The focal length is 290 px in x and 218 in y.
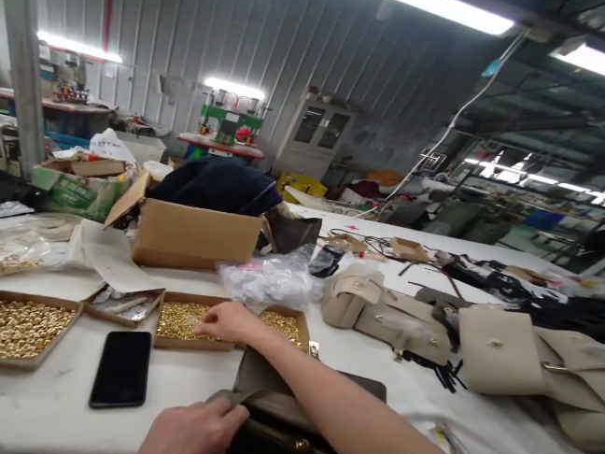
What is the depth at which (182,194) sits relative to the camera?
2.378 feet

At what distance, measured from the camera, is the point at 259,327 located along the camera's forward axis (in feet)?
1.488

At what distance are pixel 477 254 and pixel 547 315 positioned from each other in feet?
3.585

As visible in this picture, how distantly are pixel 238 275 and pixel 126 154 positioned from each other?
96.9cm

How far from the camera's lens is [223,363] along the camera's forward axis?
53.5 centimetres

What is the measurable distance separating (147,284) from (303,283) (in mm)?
382

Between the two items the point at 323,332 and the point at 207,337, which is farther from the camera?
the point at 323,332

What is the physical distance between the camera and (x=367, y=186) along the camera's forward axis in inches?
232.16

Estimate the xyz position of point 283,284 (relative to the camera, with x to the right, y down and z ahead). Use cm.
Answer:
(-4.9, 18.9, 71.7)

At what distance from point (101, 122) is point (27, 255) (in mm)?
5297

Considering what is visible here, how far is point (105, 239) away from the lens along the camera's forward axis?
71.7 cm

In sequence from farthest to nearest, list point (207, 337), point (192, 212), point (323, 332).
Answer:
point (323, 332)
point (192, 212)
point (207, 337)

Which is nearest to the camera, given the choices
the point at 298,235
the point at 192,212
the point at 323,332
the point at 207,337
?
the point at 207,337

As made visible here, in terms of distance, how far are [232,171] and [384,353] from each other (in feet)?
2.314

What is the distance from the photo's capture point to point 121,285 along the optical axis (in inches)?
21.97

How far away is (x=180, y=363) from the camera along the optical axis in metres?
0.493

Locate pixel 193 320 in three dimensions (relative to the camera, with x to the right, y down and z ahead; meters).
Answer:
(-0.238, 0.275, 0.592)

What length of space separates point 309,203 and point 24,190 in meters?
1.528

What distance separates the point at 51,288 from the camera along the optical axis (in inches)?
19.70

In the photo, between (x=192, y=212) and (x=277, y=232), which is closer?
(x=192, y=212)

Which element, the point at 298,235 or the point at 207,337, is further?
the point at 298,235

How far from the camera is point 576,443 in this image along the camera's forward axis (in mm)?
698

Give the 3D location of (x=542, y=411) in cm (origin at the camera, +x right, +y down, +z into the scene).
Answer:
(55.1, 58.5, 79.5)
